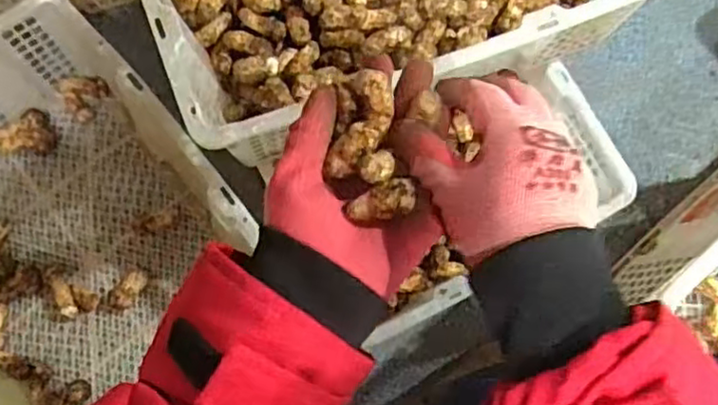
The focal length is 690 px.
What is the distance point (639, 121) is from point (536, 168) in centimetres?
66.8

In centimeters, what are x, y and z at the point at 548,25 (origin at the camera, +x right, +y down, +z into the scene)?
(16.4, -15.4, 59.8)

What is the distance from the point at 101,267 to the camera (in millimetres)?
846

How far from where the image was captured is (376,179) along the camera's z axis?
1.233 ft

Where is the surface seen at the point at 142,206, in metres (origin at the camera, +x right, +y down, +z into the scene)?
(-0.271, 0.005, 0.865)

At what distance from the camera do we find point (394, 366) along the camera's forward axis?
83.9 cm

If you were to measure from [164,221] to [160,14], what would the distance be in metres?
0.316

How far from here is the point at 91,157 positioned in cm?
88.0

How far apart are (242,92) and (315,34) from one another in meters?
0.099

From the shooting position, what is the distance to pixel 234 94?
718 mm

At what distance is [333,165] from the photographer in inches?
15.29

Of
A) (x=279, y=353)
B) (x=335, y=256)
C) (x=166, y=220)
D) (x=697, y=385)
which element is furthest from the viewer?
(x=166, y=220)

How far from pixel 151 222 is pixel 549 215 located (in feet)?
1.988

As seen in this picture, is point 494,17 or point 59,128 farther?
point 59,128

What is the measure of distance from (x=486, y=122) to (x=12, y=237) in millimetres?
697

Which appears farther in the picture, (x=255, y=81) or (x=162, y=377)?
(x=255, y=81)

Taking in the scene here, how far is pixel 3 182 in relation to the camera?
86.2cm

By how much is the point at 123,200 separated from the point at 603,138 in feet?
1.894

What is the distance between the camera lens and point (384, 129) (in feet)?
1.268

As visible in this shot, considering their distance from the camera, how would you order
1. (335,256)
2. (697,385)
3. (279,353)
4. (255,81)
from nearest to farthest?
(697,385)
(279,353)
(335,256)
(255,81)

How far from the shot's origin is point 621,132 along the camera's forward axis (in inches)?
36.36

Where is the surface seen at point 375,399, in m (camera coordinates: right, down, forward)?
(0.020, 0.237, 0.828)

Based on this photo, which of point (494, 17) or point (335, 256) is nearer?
point (335, 256)
